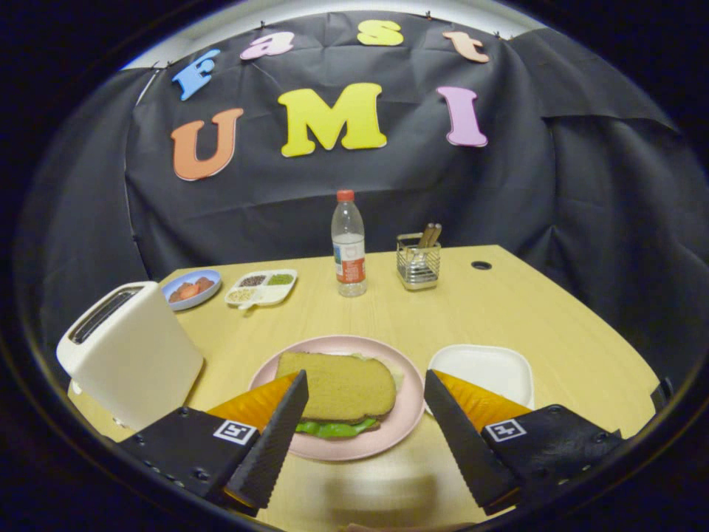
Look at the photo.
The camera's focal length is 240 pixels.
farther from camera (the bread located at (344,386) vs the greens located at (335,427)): The bread.
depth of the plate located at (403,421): 19.4 cm.
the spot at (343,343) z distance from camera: 31.2 cm.
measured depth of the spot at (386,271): 60.6 cm.
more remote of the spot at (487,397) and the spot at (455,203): The spot at (455,203).
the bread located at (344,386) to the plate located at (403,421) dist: 7.9 cm.
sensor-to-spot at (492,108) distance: 58.5 cm.
